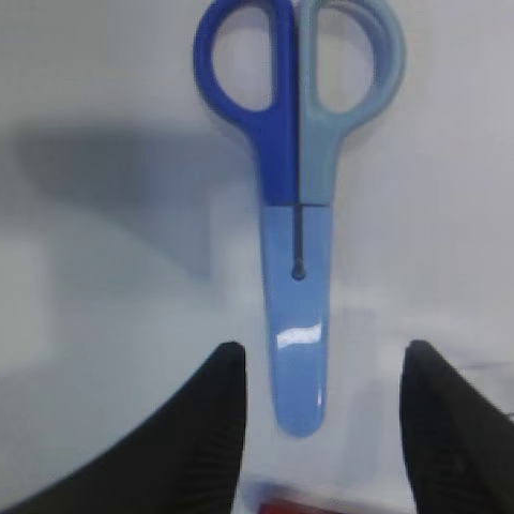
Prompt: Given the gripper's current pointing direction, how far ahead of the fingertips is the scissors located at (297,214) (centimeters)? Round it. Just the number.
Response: 3

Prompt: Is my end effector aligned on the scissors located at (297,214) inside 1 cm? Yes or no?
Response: No.

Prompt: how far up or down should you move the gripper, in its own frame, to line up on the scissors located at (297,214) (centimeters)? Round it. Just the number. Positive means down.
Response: -3

